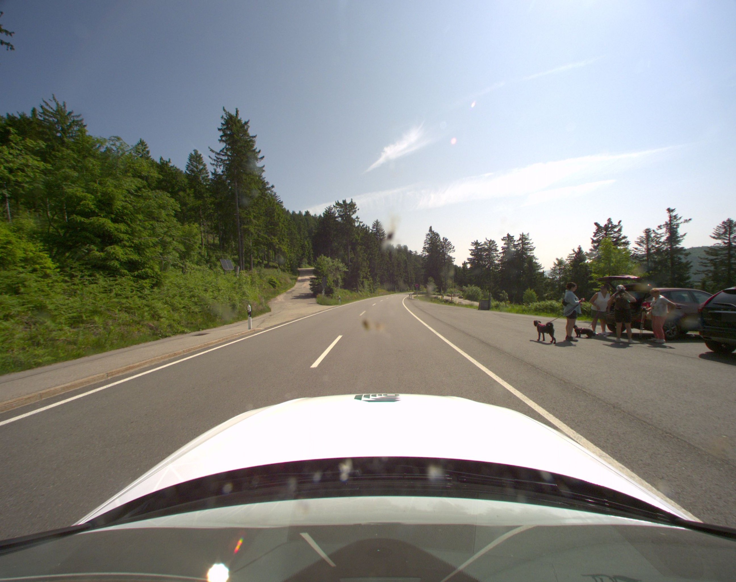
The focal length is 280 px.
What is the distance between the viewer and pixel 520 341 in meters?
8.01

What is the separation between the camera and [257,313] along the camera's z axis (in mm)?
20312

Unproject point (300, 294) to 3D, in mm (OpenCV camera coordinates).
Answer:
(-10697, 754, 40487)

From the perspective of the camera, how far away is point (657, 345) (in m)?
7.60

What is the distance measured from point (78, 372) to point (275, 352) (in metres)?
3.71

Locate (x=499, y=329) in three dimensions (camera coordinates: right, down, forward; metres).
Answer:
(4.88, 1.53, 10.66)

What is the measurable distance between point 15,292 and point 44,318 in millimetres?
1432

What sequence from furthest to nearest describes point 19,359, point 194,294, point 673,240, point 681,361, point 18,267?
point 673,240, point 194,294, point 18,267, point 19,359, point 681,361

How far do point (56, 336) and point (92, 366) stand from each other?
8.54 ft

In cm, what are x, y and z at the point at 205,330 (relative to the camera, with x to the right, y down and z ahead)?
(-766, 185, 1259)

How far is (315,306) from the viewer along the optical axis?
1171 inches

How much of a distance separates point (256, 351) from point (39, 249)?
8234 mm

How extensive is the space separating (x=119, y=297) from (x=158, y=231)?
436 centimetres

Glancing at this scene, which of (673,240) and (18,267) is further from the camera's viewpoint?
(673,240)

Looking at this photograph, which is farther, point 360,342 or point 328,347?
point 360,342

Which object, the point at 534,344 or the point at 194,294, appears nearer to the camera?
the point at 534,344

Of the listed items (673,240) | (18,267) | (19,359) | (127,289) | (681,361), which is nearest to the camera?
(681,361)

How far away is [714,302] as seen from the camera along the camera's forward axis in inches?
249

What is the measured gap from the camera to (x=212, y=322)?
13485 millimetres

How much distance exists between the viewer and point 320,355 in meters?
6.57

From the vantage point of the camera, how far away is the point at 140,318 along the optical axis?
10.2 m

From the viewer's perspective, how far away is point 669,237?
173ft

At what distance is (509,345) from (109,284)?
47.2ft
